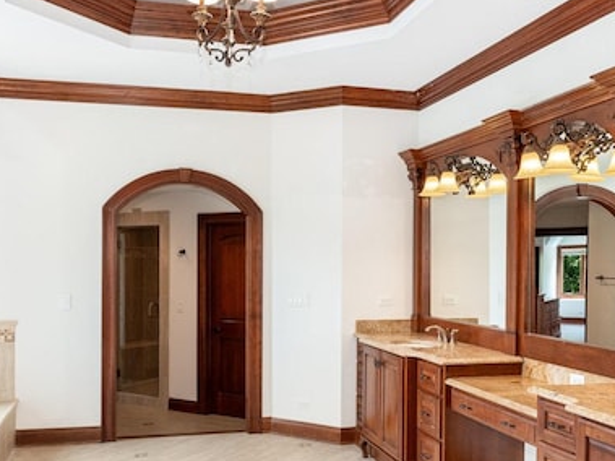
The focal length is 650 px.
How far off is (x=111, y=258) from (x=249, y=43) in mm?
2658

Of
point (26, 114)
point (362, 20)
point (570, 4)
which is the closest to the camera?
point (570, 4)

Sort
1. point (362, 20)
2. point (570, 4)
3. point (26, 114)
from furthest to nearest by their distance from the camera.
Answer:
point (26, 114) → point (362, 20) → point (570, 4)

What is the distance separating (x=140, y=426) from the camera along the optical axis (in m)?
6.14

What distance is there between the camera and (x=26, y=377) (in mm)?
5141

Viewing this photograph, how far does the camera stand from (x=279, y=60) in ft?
15.6

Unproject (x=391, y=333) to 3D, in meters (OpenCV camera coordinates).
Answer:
(0.70, 0.86, 5.38)

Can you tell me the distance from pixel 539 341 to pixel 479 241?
99cm

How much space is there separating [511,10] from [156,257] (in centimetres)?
501

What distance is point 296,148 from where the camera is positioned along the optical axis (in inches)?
221

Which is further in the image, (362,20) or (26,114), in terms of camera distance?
(26,114)

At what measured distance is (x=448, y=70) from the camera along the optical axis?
4.93m

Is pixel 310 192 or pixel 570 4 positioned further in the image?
pixel 310 192

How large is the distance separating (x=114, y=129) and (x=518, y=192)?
3261mm

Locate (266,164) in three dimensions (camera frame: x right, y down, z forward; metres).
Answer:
(-0.36, -0.57, 5.71)

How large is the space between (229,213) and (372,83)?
2117mm

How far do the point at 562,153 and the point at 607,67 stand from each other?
1.74 feet

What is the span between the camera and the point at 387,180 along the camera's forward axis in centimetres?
552

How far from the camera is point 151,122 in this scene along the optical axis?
5498 mm

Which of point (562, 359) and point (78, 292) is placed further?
point (78, 292)

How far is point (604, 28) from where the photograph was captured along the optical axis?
138 inches

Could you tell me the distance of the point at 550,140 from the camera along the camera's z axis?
389 cm

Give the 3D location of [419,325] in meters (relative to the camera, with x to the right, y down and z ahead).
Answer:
(0.94, 0.80, 5.41)
